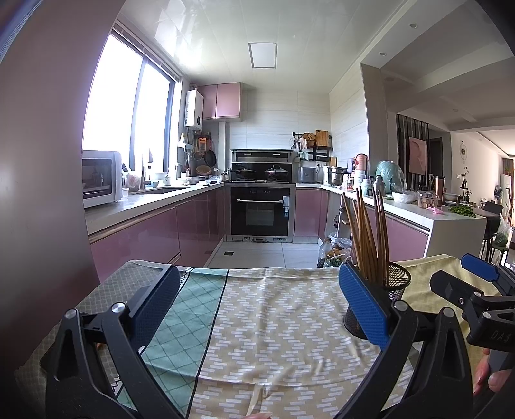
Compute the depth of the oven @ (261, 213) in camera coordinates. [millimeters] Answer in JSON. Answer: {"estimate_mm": 2550}
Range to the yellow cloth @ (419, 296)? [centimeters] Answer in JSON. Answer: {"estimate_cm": 27.9}
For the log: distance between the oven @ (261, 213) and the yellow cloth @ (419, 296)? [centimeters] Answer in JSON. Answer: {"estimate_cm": 229.3}
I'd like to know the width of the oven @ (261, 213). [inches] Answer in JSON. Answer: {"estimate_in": 33.2}
